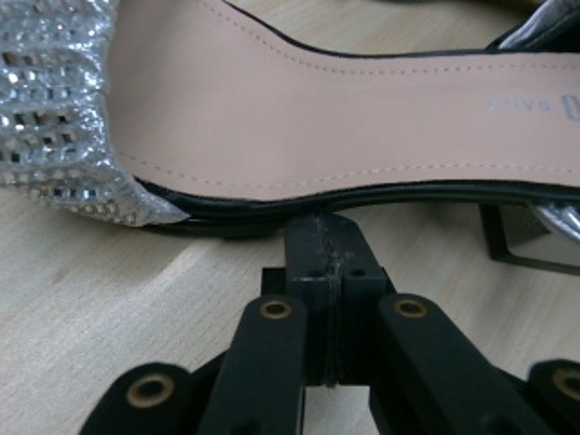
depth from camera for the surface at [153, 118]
It's 4.6 in away.

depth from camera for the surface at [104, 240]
It's 4.0 in away.

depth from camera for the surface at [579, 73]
It's 4.1 in away.

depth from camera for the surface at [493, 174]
It's 3.8 in away.

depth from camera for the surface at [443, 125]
It's 4.2 in away.

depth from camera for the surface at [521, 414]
It's 1.8 in away.

